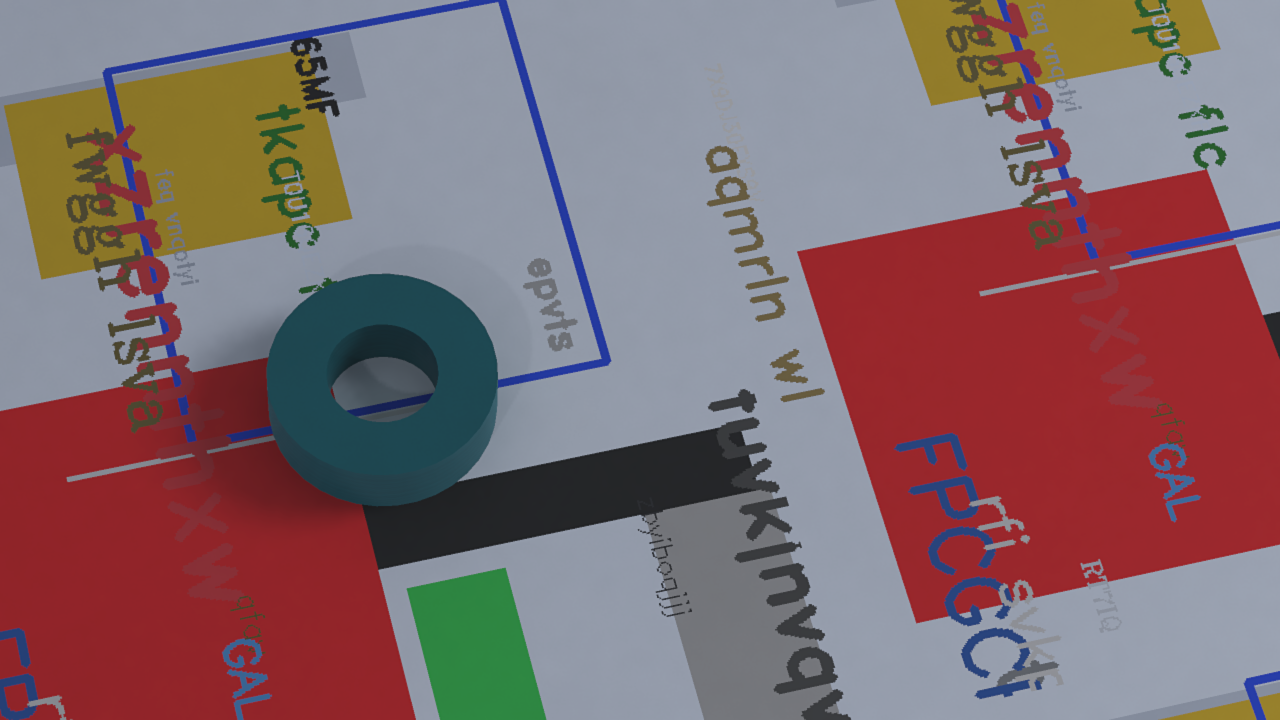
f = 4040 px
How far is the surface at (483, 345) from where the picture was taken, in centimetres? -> approx. 115.7cm
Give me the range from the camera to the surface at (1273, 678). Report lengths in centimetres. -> approx. 113.8cm
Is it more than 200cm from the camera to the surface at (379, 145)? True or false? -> false
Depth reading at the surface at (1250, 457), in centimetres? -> approx. 117.2cm
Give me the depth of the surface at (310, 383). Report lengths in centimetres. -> approx. 114.9cm
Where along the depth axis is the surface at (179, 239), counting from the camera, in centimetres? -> approx. 119.2cm
